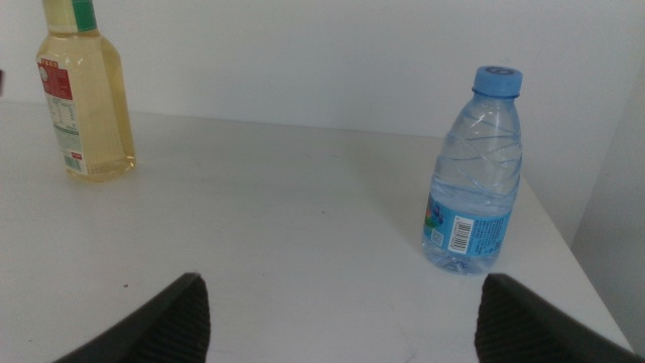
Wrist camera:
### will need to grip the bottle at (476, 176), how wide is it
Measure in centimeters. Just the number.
6.2

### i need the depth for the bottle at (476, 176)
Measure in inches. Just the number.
13.6

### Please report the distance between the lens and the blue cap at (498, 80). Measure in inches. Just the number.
12.4

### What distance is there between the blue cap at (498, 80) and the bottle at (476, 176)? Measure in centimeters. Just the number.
7.3

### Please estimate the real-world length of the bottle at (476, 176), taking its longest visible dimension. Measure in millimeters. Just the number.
167

